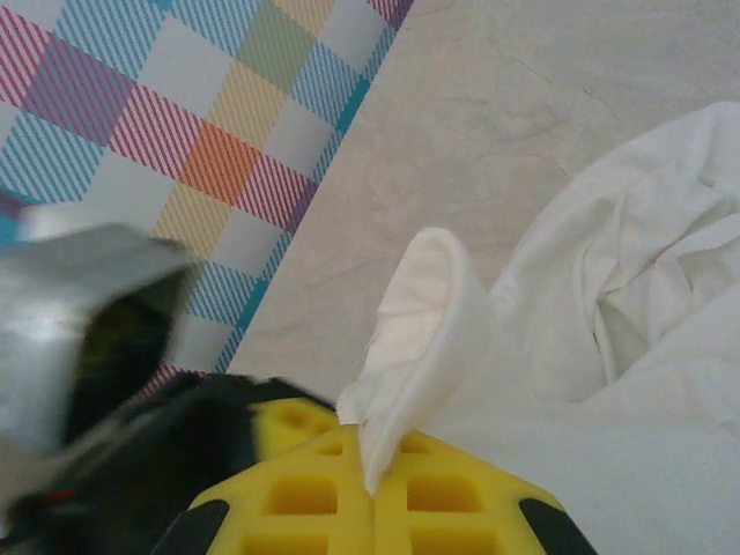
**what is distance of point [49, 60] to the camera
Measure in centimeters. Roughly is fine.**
It's 48 cm away.

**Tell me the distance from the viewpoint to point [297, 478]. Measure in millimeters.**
71 mm from the camera.

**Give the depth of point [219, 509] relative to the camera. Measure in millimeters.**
Its depth is about 62 mm.

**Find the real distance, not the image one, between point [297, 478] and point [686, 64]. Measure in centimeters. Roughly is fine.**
Just about 39 cm.

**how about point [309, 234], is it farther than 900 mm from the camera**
no

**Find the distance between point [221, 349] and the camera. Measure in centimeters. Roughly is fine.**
Close to 72 cm.

